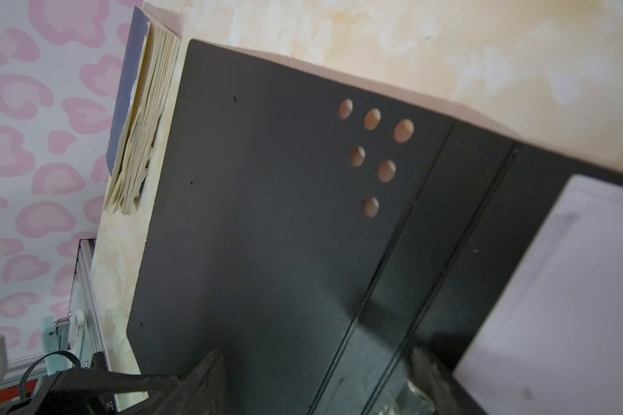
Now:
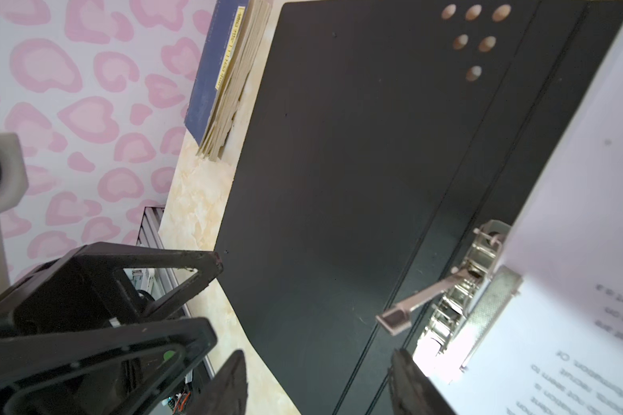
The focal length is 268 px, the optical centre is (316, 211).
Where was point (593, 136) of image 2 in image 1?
[507, 366]
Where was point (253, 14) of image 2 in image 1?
[155, 49]
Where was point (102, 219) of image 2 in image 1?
[25, 257]
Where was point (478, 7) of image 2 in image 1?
[378, 114]
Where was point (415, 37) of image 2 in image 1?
[307, 131]
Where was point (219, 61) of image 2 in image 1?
[129, 97]
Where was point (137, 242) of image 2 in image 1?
[74, 276]
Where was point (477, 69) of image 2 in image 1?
[375, 202]
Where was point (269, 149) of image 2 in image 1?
[175, 220]
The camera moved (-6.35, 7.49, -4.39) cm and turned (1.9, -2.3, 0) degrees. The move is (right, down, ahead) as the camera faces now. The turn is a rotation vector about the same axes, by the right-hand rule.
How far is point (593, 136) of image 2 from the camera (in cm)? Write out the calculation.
Same point in image 1: (507, 366)
Lens distortion: small, but non-square pixels can throw off triangulation
Estimated depth ≈ 11.6 cm
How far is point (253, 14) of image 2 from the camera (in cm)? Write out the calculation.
Same point in image 1: (155, 49)
Lens distortion: small, but non-square pixels can throw off triangulation
Estimated depth ≈ 28.8 cm
